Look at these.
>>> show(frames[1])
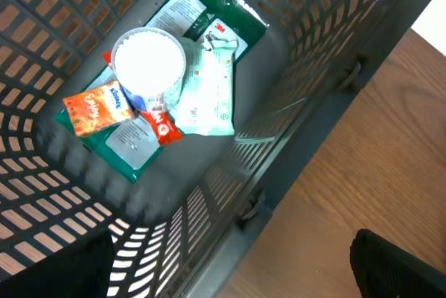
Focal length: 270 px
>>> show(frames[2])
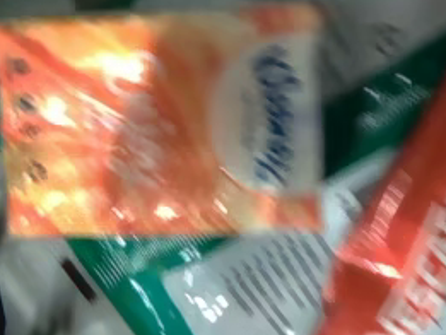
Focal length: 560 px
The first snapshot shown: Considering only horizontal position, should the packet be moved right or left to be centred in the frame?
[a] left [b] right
b

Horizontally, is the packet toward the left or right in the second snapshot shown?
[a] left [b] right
b

